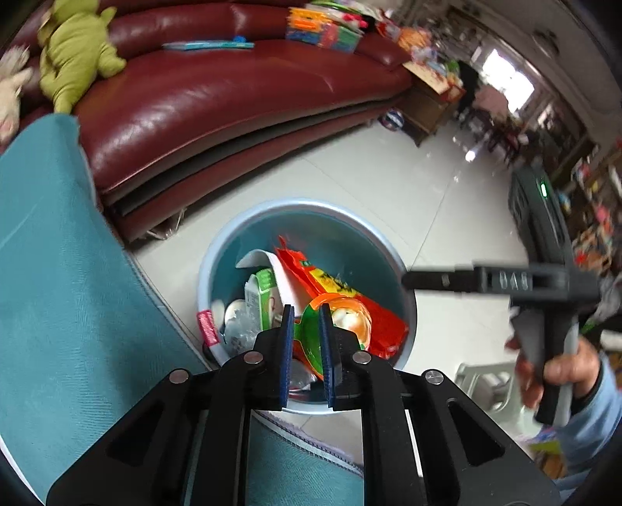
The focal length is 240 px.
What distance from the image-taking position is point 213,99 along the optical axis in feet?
1.307

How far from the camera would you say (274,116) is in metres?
0.548

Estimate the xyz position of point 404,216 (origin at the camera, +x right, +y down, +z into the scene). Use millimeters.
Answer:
(459, -168, 1020)

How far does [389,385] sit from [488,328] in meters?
1.224

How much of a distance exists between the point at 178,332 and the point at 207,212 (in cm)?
65.5

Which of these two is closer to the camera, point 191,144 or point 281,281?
point 281,281

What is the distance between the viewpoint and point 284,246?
0.996 ft

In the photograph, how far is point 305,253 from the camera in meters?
0.349

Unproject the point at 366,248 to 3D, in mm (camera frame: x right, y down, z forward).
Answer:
(81, -6, 301)

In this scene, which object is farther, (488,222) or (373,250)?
(488,222)

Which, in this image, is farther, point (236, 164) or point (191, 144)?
point (236, 164)

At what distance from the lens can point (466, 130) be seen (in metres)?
2.744

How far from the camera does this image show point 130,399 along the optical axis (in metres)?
0.086

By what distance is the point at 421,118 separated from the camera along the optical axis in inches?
52.34

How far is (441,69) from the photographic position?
40.64 inches

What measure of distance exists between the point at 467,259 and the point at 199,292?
126.9 cm

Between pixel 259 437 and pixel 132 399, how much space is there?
0.279ft

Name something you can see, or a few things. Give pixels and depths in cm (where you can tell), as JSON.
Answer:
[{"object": "green-and-orange snack cup lid", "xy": [342, 315]}, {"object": "blue trash bin", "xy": [217, 249], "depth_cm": 21.7}]
